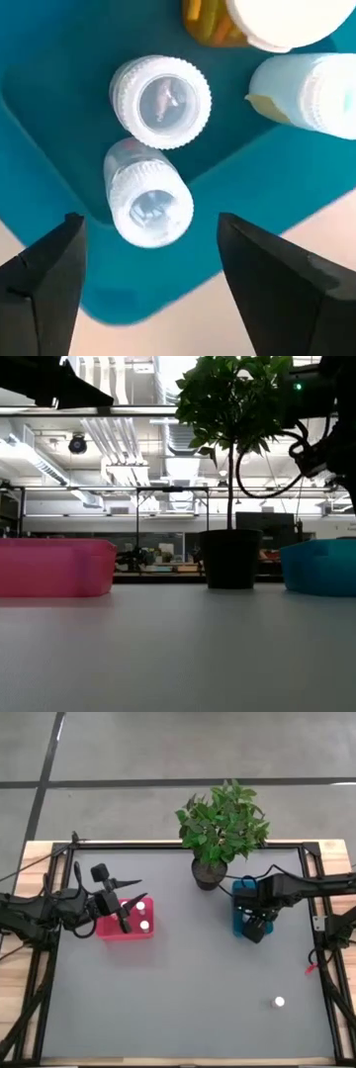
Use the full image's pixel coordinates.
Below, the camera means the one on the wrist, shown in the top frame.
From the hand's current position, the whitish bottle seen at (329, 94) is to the right.
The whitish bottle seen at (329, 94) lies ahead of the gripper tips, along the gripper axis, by 3 cm.
